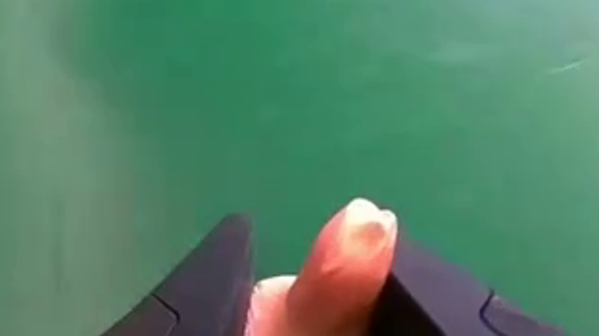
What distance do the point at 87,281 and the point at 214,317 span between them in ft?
0.20

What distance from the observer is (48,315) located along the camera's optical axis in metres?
0.12

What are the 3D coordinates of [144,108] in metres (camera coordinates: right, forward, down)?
(-0.036, 0.143, -0.014)

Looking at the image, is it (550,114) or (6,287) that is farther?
(550,114)

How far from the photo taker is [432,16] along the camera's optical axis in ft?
0.55

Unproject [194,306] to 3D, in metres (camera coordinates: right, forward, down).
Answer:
(-0.012, 0.072, 0.016)

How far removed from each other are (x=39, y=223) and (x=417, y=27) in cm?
10.4

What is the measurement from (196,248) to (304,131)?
0.06 metres

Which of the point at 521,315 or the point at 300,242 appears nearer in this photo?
the point at 521,315

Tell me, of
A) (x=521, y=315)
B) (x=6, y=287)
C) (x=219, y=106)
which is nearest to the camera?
(x=521, y=315)

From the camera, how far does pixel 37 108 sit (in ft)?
0.46

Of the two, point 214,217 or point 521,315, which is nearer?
point 521,315

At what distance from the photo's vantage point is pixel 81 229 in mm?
128

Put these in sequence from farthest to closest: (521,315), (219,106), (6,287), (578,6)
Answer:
(578,6)
(219,106)
(6,287)
(521,315)

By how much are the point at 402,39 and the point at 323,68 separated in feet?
0.08

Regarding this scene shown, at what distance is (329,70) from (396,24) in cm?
2.4

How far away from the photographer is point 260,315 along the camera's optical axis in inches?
3.65

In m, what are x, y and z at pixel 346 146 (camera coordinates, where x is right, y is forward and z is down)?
(0.010, 0.145, -0.005)

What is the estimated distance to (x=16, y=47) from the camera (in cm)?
14.7

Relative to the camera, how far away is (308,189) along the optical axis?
0.14 meters

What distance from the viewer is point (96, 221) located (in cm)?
12.9

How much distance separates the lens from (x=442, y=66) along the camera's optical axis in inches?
6.27

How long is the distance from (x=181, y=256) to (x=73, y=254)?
22 millimetres
